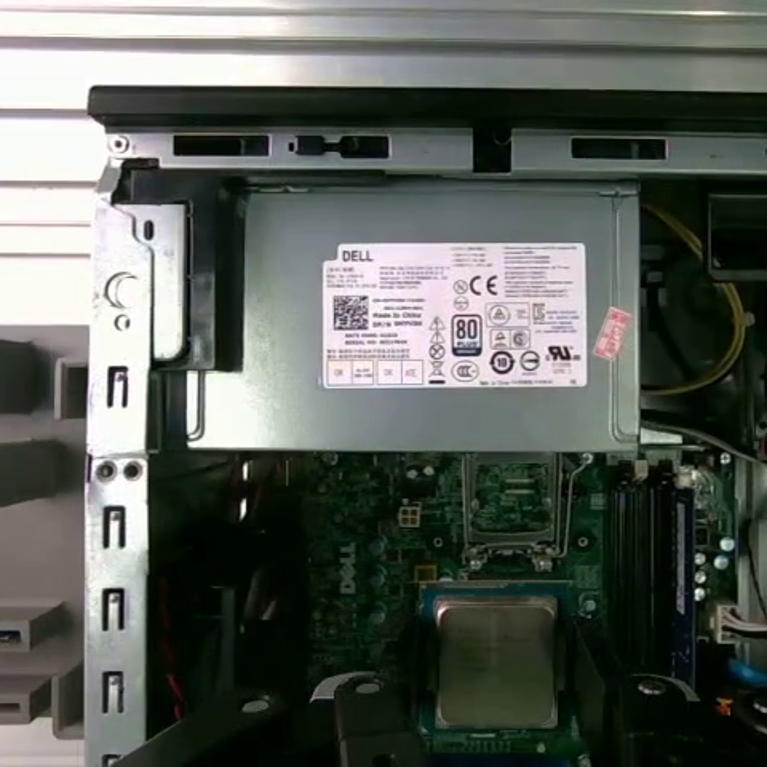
Facing the same way as the lens, would the open socket be off to your right or left?

Right.

With one ping from a sonar on the camera, would it pick up the echo off the open socket after the one off the grey power supply?

Yes.

Scrolling through this picture from its lower end, which of the open socket or the grey power supply do you come across first?

The open socket.

